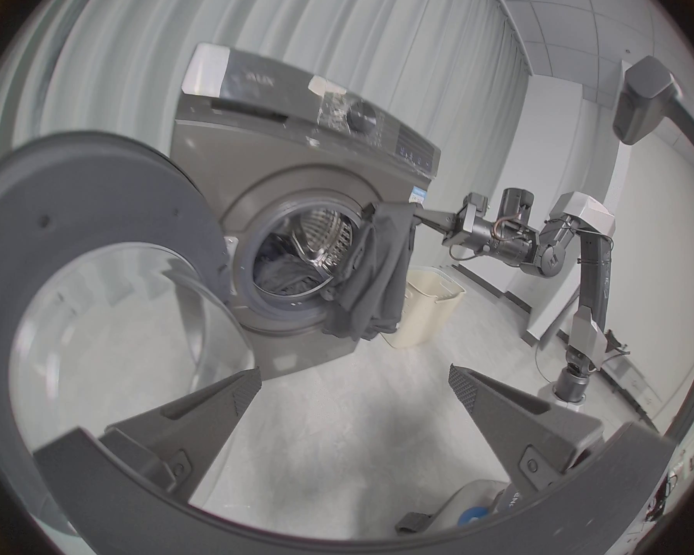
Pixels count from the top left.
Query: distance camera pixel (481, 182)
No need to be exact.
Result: The distance between the camera and pixel (481, 182) comes out to 1.69m.
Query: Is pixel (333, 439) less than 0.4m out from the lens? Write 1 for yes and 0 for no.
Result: 0
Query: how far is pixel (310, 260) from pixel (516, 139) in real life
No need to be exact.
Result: Straight-line distance, pixel (516, 139) to pixel (310, 260): 2.76m.
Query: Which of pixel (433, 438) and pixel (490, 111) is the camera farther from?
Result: Comparing how far pixel (433, 438) and pixel (490, 111) are from the camera, the farther is pixel (490, 111).
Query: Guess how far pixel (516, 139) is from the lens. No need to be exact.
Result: Relative to the camera, pixel (516, 139) sits at a depth of 1.58m.
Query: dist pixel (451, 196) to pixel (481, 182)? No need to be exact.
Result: The segment joining pixel (451, 196) and pixel (481, 182) has a length of 0.55m.
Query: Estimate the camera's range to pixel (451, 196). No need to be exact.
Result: Pixel (451, 196) has a depth from the camera of 1.55m.
